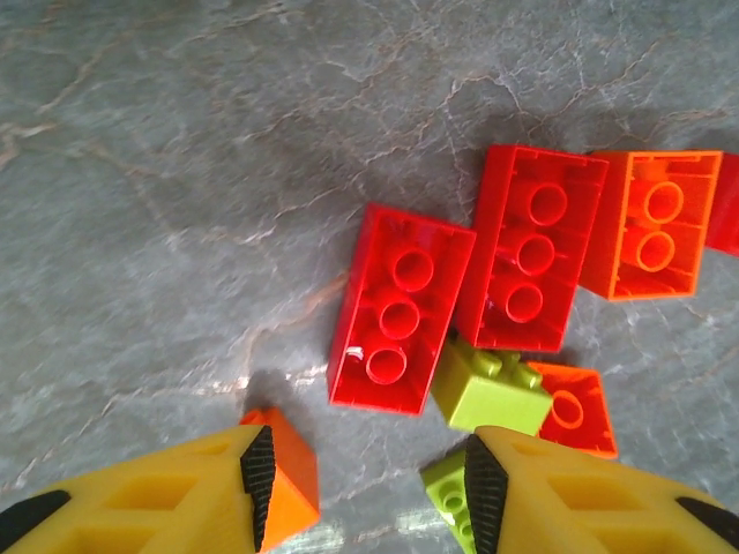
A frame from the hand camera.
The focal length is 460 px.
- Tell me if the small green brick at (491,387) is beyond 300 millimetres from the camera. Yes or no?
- No.
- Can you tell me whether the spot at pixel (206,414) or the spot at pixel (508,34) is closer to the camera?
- The spot at pixel (508,34).
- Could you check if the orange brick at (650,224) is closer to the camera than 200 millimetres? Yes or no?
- Yes.
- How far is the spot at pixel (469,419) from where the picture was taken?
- 144 millimetres.
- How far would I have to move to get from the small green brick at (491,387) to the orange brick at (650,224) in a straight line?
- 76 millimetres.
